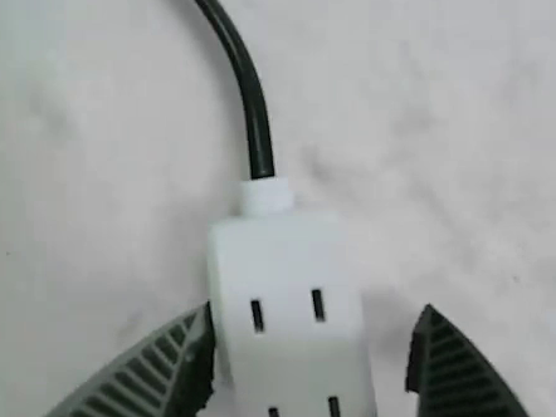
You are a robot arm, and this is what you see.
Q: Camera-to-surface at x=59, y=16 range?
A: Roughly 128mm.
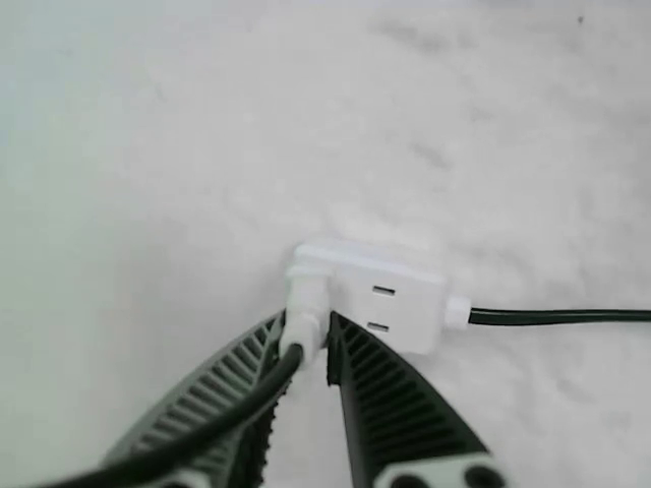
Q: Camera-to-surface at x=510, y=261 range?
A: Roughly 142mm.
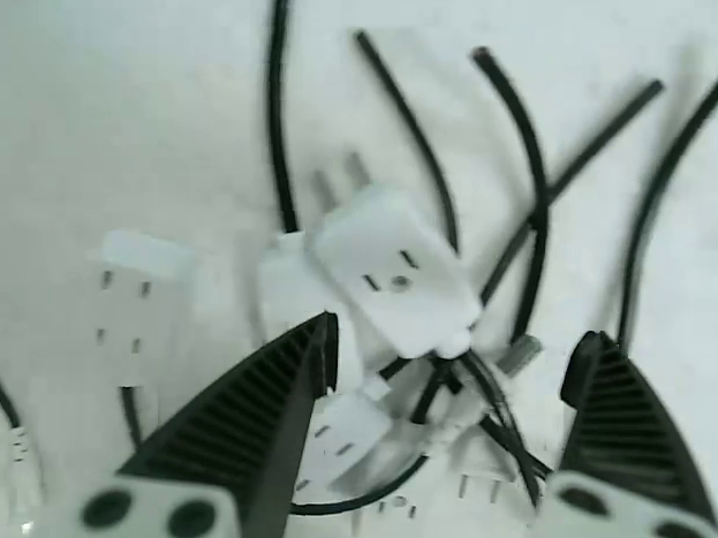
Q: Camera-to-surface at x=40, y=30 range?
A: Roughly 161mm.
